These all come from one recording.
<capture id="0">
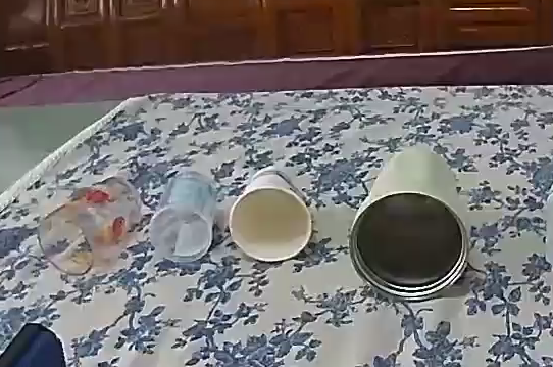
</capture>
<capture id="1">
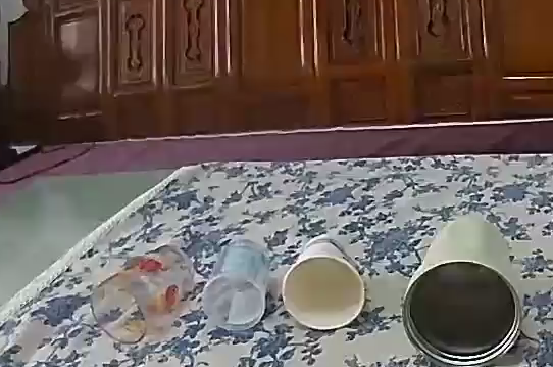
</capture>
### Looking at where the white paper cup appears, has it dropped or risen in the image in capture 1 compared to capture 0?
dropped

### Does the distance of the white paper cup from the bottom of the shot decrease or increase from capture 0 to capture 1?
decrease

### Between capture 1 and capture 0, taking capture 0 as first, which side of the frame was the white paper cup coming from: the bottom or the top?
the top

